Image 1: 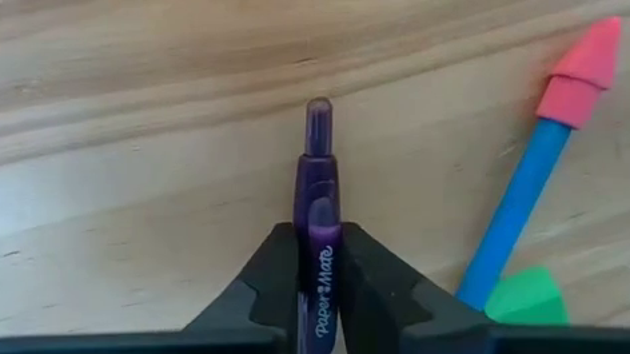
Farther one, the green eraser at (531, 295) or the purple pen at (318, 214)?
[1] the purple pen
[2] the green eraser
[2]
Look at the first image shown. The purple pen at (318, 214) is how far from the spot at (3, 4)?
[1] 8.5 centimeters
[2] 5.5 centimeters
[1]
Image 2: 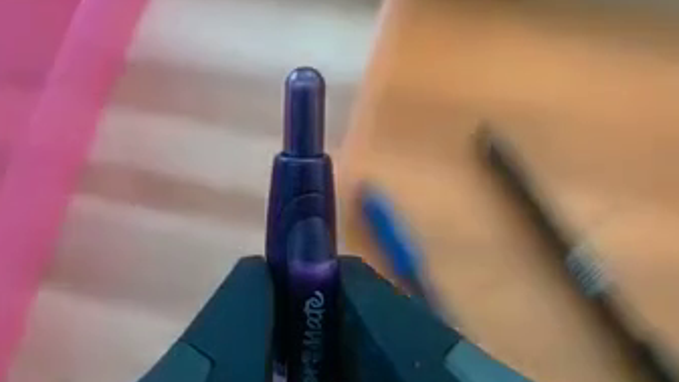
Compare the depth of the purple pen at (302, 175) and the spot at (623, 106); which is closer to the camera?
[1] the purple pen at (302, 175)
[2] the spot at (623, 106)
[1]
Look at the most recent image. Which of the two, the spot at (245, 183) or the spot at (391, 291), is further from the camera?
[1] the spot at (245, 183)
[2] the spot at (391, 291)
[1]
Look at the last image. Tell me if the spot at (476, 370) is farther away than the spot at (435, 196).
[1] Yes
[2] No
[2]
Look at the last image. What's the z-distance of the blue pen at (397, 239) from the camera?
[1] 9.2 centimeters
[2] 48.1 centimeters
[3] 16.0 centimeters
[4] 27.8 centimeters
[4]
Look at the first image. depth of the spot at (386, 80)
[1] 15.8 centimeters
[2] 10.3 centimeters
[2]
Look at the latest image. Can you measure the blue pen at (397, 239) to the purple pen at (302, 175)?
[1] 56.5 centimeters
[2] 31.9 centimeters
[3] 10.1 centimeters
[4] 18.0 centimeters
[4]
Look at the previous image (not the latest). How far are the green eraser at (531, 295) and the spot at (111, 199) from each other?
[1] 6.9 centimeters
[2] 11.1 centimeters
[2]
